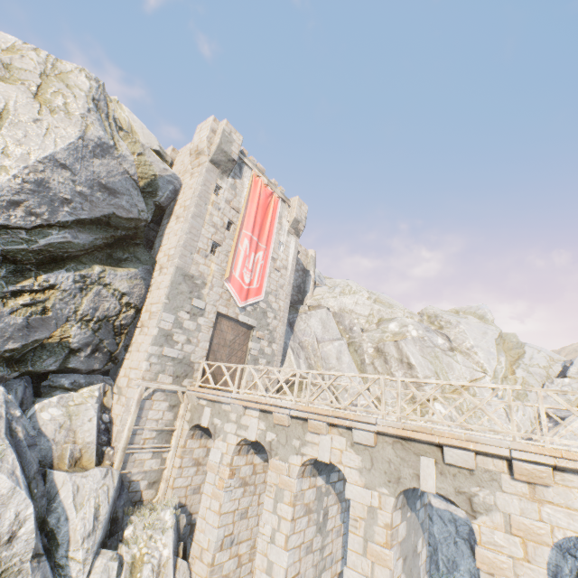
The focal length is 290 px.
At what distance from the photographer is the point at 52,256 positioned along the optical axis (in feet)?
34.7

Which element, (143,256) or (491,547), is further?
(143,256)

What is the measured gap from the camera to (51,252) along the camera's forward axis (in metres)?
10.4

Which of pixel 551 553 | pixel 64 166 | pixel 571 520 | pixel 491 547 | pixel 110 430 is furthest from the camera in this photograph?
pixel 551 553

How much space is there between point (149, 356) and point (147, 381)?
3.43 ft

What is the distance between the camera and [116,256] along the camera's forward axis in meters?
13.7

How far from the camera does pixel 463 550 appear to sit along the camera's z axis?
1525cm

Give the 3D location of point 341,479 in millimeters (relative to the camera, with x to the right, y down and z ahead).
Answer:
(2102, 7565, 11500)

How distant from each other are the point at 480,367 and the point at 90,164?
95.0 ft

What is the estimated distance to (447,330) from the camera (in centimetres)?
2791

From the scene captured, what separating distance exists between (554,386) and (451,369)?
24.6ft

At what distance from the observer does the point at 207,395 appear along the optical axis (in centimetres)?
1253

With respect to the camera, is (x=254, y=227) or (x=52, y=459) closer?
(x=52, y=459)

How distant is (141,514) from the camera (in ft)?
35.4

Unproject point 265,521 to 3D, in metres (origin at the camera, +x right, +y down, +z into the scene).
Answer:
(-0.74, 7.44, 9.25)

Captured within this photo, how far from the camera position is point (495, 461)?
6.62m

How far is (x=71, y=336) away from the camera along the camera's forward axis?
36.2ft

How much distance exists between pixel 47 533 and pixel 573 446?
25.9 metres

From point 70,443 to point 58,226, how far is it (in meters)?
7.61

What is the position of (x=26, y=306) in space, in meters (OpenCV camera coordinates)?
(-8.65, 0.58, 9.52)

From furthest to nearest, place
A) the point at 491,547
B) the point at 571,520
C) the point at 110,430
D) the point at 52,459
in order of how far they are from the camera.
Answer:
the point at 110,430 > the point at 52,459 > the point at 491,547 > the point at 571,520

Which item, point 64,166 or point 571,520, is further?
point 64,166

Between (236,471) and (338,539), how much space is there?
4.56 meters
